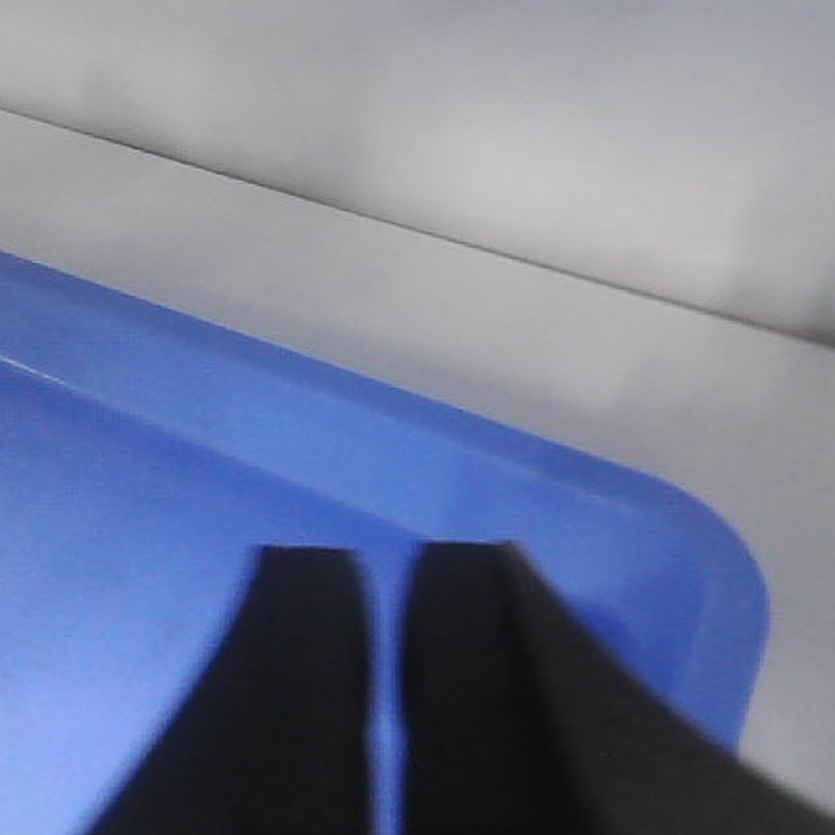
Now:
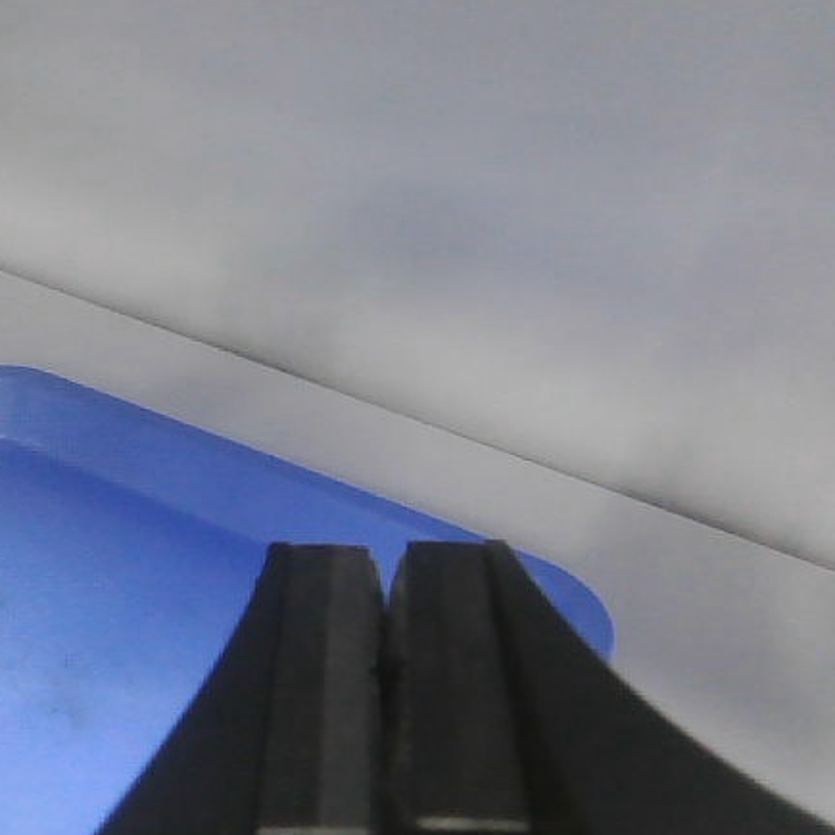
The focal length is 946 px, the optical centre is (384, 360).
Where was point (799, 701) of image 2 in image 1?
out of view
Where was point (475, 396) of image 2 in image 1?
[556, 213]
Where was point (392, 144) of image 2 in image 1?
out of view
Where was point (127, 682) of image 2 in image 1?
[12, 712]
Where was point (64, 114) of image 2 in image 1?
out of view
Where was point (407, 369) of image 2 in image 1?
[461, 182]
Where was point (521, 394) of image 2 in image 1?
[621, 205]
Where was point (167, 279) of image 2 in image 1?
[144, 87]
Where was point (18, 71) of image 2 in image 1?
out of view
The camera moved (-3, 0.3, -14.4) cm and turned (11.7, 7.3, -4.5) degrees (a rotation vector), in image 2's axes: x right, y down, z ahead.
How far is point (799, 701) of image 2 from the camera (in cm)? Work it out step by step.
Same point in image 1: out of view, so can't triangulate
Depth ≈ 37.7 cm
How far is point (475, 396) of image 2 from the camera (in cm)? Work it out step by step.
Same point in image 1: (556, 213)
Lens distortion: small
Corrected for the turn = (556, 213) rotated by (-11.7, -7.3, 4.5) degrees = (436, 417)
Shift in x = 436 - 475 = -39 px
Pixels from centre = 436 - 384 = 52 px
Depth = (focal length · move right - pixels from centre · move ahead) / shift = (946 · (-3) - 52 · (-14.4)) / (-39) = (-2838 - (-748.8)) / (-39) = -2089.2 / (-39) = 53.6 cm
